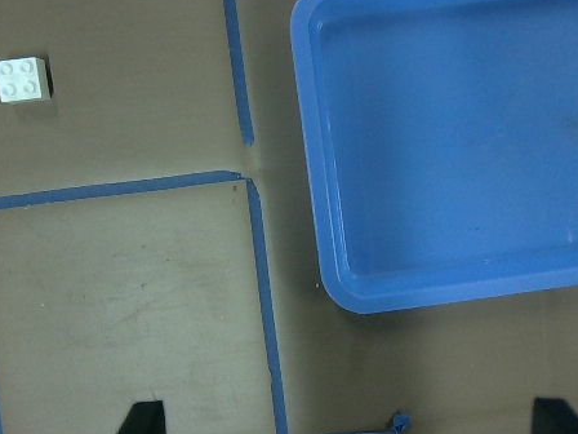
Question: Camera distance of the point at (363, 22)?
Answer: 48.9 centimeters.

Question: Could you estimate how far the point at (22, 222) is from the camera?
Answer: 50.4 centimeters.

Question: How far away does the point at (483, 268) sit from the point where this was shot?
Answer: 50.5 centimeters.

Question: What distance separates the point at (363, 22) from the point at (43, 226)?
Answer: 31.5 centimeters.

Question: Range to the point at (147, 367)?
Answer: 52.0 centimeters.

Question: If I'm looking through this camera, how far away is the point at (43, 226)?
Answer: 50.5 centimeters.

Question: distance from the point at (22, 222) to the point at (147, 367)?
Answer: 16.0 centimeters.

